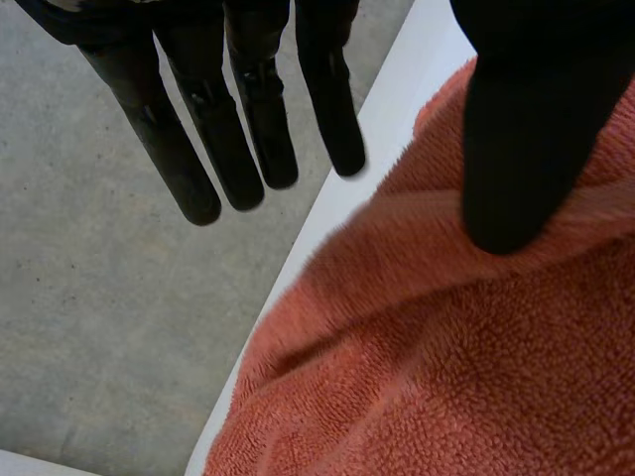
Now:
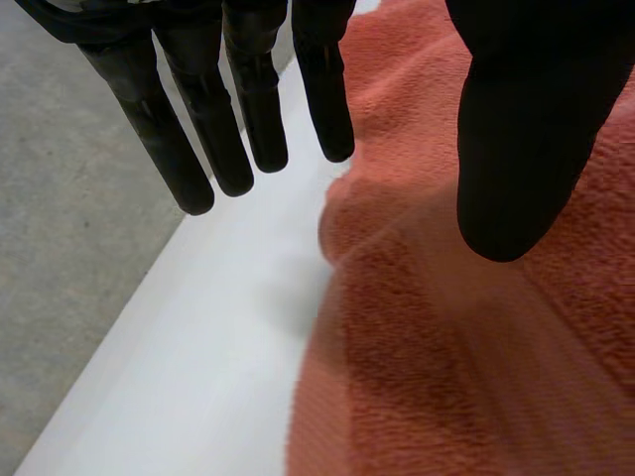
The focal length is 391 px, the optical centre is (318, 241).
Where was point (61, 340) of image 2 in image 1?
[220, 315]
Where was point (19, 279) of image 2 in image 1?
[178, 253]
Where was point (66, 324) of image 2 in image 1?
[224, 299]
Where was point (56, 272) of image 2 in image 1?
[209, 245]
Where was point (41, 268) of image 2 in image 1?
[196, 241]
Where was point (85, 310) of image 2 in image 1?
[240, 284]
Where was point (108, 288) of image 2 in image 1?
[259, 259]
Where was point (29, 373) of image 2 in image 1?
[195, 349]
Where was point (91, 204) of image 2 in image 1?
hidden
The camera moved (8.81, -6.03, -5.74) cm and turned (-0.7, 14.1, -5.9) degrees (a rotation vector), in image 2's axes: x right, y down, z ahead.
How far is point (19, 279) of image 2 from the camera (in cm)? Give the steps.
Same point in image 1: (178, 253)
Lens distortion: small
Corrected for the turn = (178, 253) rotated by (0.7, -14.1, 5.9) degrees = (56, 228)
Shift in y = 228 - 279 = -51 px
Pixels from centre = 228 - 241 = -13 px
Depth = (focal length * move down - pixels from centre * move ahead) / shift = (391 * (-6.03) - (-13) * (-5.74)) / (-51) = (-2357.73 - 74.62) / (-51) = -2432.35 / (-51) = 47.7 cm
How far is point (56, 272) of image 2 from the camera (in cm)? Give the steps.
Same point in image 1: (209, 245)
Lens distortion: small
Corrected for the turn = (209, 245) rotated by (0.7, -14.1, 5.9) degrees = (96, 223)
Shift in y = 223 - 272 = -49 px
Pixels from centre = 223 - 241 = -18 px
Depth = (focal length * move down - pixels from centre * move ahead) / shift = (391 * (-6.03) - (-18) * (-5.74)) / (-49) = (-2357.73 - 103.32) / (-49) = -2461.05 / (-49) = 50.2 cm
